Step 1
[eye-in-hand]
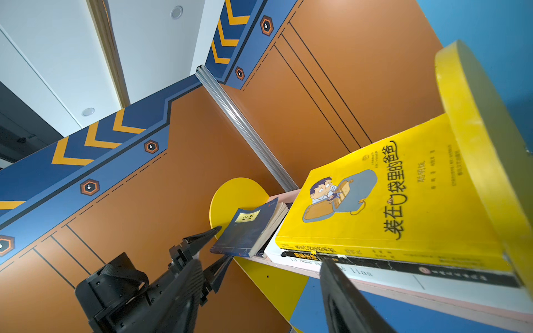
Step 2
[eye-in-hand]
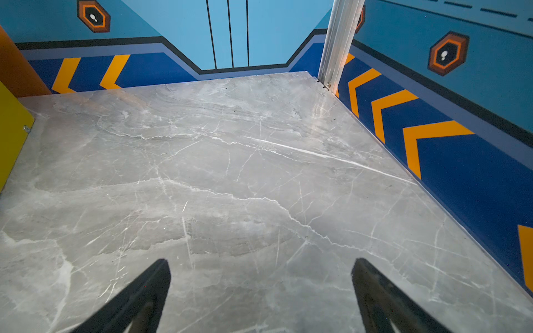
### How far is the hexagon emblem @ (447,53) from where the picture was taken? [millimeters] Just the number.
239

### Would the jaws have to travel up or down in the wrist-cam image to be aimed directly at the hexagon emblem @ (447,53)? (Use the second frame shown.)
up

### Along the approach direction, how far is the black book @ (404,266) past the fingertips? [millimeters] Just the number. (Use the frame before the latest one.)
32

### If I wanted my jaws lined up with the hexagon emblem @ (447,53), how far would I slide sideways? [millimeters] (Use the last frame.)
right by 243

